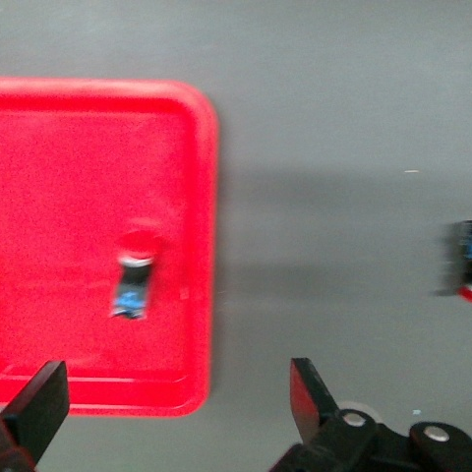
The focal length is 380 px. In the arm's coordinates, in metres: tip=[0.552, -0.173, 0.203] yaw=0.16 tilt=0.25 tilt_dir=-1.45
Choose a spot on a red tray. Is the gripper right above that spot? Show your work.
Red tray: pixel (26, 179)
Spot straight below the gripper: (194, 239)
Error right in the picture: about -0.151 m
Error up in the picture: about 0.054 m
Picture right, in the arm's axes = (cos(yaw), sin(yaw)) = (cos(0.16), sin(0.16)) = (0.987, 0.159)
Picture up, in the arm's axes = (-sin(yaw), cos(yaw)) = (-0.159, 0.987)
Move = error right * picture right + error up * picture up = -0.151 * (0.987, 0.159) + 0.054 * (-0.159, 0.987) = (-0.158, 0.029) m
Target = tip + move = (0.552, -0.173) + (-0.158, 0.029) = (0.394, -0.144) m
Length of the move = sqrt((-0.158)^2 + 0.029^2) = 0.161 m
Lined up (within 0.02 m)? 0.161 >= 0.02, so no
